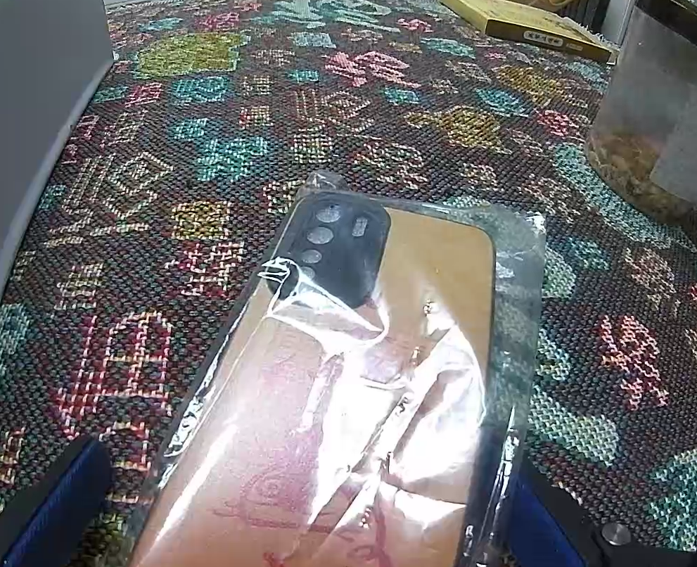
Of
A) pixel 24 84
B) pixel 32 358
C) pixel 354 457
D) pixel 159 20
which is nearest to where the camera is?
pixel 354 457

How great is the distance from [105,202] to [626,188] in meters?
0.273

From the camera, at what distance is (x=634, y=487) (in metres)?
0.111

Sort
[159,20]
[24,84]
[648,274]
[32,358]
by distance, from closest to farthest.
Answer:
1. [32,358]
2. [24,84]
3. [648,274]
4. [159,20]

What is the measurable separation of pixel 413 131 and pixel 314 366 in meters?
0.162

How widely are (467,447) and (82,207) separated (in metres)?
0.177

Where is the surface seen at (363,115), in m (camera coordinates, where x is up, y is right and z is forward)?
(0.094, 0.011, 0.231)

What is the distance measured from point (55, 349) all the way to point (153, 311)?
3.7cm

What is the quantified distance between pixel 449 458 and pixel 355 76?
24.9cm

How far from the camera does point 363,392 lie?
0.347 ft

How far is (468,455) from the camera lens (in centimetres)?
9.8

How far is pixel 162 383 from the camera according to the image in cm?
11.8

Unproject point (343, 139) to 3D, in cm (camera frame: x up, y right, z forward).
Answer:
(7.3, -0.1, 21.1)

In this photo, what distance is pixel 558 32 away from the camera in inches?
15.87

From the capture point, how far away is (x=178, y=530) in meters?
0.078

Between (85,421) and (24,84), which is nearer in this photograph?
(85,421)

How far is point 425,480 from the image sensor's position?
9.2 centimetres

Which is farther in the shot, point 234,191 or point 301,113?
point 301,113

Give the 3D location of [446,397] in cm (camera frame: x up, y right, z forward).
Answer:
(-2.9, 2.6, 10.7)

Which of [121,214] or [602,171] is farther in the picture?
[602,171]

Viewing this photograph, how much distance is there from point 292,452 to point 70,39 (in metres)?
0.261

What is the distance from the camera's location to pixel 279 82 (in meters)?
0.252

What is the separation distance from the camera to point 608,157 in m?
0.217
